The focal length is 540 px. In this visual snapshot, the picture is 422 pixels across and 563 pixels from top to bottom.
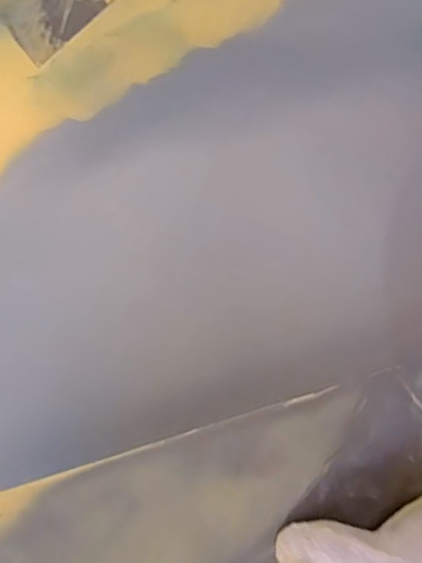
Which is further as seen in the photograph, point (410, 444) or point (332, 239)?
point (332, 239)

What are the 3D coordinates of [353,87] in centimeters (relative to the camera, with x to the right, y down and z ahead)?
(11.1, -15.1, 41.2)

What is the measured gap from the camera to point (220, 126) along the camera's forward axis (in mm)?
404

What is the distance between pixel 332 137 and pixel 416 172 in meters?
0.07

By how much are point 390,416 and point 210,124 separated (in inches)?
9.44

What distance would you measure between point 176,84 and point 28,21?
0.12 metres

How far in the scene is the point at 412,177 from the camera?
1.371ft

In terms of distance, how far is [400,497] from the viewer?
30.9 centimetres

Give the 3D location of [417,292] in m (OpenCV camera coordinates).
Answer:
(0.156, 0.007, 0.407)

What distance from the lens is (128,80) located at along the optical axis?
398mm

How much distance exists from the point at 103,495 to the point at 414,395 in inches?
6.77

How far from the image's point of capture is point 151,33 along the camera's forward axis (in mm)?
400

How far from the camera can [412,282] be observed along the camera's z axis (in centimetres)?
40.8

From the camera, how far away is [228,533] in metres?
0.29

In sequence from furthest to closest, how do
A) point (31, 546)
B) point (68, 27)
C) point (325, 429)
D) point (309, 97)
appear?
1. point (309, 97)
2. point (68, 27)
3. point (325, 429)
4. point (31, 546)

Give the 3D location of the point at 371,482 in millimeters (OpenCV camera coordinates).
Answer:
(89, 111, 302)

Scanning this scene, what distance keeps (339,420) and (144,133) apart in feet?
0.79

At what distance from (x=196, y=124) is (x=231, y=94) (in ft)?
0.12

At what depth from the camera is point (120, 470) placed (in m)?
0.26

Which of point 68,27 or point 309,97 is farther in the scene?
point 309,97

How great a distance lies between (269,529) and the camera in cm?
29.1

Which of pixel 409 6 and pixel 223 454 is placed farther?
pixel 409 6

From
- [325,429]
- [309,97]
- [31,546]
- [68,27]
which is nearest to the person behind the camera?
[31,546]
